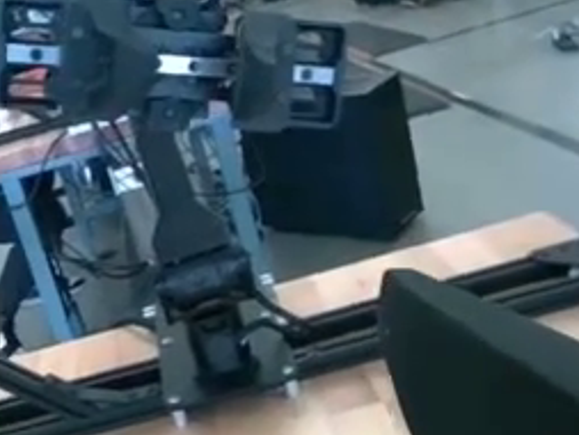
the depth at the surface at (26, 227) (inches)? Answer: 73.4 inches.
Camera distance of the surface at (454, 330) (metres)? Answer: 0.095 metres.
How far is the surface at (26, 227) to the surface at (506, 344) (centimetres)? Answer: 191.5 centimetres.
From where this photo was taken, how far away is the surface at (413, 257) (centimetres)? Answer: 87.6 centimetres.
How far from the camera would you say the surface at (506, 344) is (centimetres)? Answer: 8.8 centimetres.
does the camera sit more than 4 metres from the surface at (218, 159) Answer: No.
